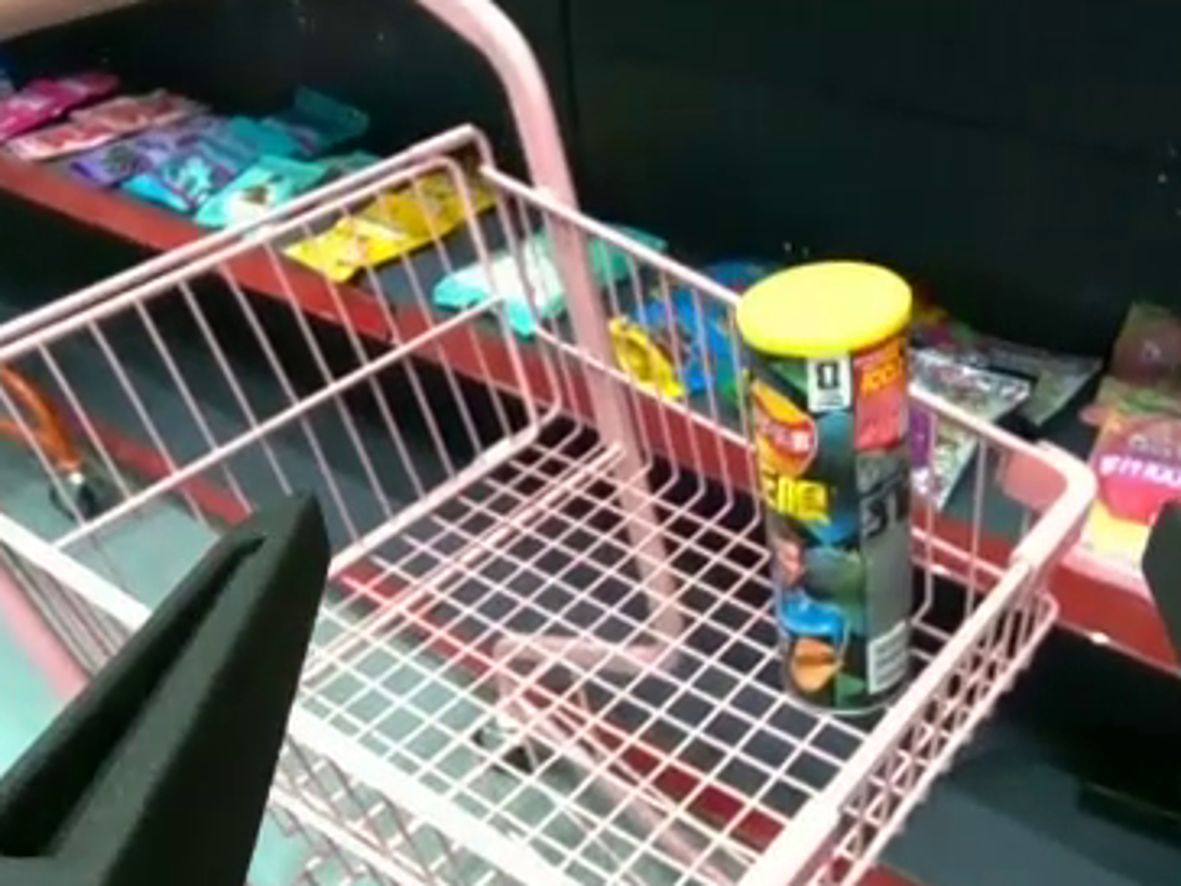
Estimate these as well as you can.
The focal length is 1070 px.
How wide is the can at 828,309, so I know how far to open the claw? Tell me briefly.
A gripper closing on the can at 828,309 needs an opening of about 6.3 centimetres.
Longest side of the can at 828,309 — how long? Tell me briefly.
The span of the can at 828,309 along its longest direction is 20.6 centimetres.
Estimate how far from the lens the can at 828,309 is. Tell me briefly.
In camera coordinates, the can at 828,309 has a depth of 41.3 centimetres.
